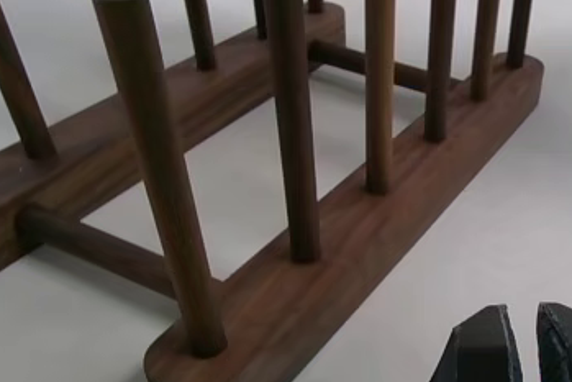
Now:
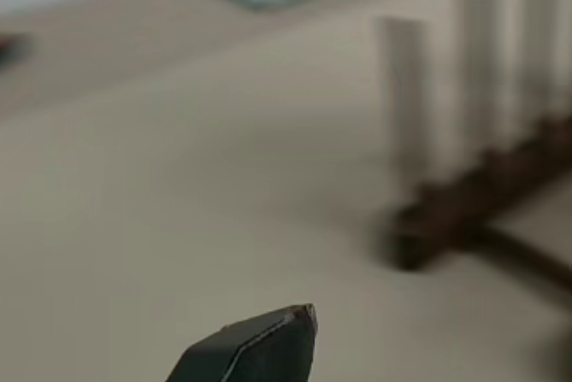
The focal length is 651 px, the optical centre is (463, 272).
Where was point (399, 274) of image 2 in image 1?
out of view
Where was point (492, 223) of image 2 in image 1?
[66, 214]
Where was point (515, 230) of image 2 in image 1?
[105, 218]
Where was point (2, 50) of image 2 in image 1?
out of view
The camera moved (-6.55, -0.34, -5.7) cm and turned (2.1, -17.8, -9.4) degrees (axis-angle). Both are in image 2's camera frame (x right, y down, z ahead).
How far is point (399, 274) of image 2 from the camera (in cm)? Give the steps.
In image 1: out of view, so can't triangulate
Estimated depth ≈ 26.1 cm
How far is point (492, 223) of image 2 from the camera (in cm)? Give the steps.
In image 1: (66, 214)
Lens distortion: small
With the camera's turn undone = (66, 214) rotated by (-2.1, 17.8, 9.4) degrees = (317, 203)
Disparity in x = 317 - 492 = -175 px
Pixels from centre = 317 - 463 = -146 px
Depth = (focal length * move right - pixels from centre * move ahead) / disparity = (651 * (-6.55) - (-146) * (-5.7)) / (-175) = (-4264.05 - 832.2) / (-175) = -5096.25 / (-175) = 29.1 cm
